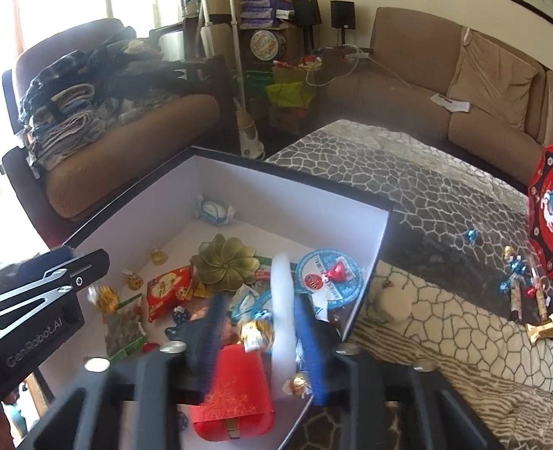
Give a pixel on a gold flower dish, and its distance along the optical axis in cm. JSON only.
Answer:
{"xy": [224, 264], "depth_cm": 31.9}

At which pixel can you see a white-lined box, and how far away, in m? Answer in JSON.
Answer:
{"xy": [299, 201], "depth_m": 0.314}

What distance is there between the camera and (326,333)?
0.089 metres

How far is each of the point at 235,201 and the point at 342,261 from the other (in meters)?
0.178

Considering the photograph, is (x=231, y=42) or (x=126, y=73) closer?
(x=126, y=73)

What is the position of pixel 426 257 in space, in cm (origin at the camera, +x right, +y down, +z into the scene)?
(22.6, 4.7, 34.0)

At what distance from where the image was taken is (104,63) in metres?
0.678

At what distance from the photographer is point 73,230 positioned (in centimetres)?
59.5

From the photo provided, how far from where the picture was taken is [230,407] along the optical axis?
145mm

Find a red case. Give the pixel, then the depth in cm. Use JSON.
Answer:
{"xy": [234, 403], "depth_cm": 14.7}

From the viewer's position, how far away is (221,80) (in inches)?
34.64

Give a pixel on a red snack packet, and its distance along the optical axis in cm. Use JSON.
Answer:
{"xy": [167, 291], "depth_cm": 27.1}

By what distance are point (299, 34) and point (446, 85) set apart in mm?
1084

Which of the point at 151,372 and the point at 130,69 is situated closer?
the point at 151,372

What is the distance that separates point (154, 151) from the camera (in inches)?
29.38

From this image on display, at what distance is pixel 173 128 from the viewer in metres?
0.777

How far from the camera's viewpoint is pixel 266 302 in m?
0.244

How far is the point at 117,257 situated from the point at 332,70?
1272 mm

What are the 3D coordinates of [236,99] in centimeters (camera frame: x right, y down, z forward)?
(-21.6, -70.6, 132.2)

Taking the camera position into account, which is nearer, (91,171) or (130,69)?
(91,171)

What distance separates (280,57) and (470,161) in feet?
4.489
